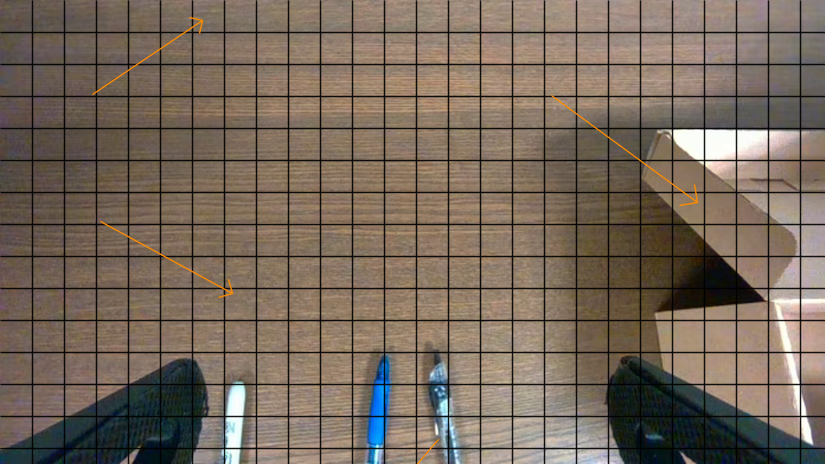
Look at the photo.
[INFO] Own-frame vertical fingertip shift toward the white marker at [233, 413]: down
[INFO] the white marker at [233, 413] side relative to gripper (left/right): left
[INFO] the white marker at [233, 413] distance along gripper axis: 124 millimeters
